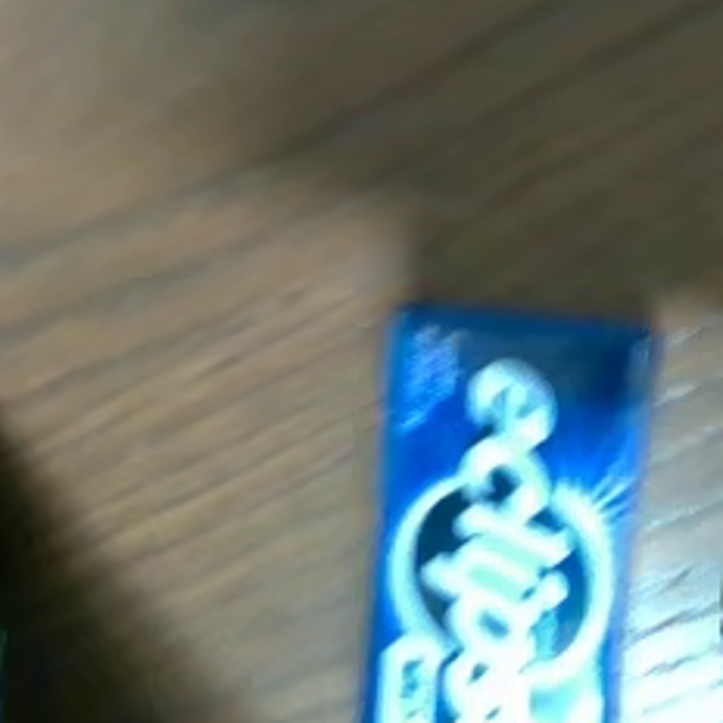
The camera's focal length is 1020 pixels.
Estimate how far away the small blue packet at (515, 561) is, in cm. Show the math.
True span ~ 3.6 cm
Edge pixels: (375, 550), (629, 570)
Span in the image = sqrt((629 - 375)**2 + (570 - 550)**2) = 255 px
Depth = focal length * true span / span in the image = 1020 * 3.6 / 255 = 14.4 cm
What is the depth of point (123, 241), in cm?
18.9
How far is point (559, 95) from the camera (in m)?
0.164
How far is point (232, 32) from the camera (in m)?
0.183
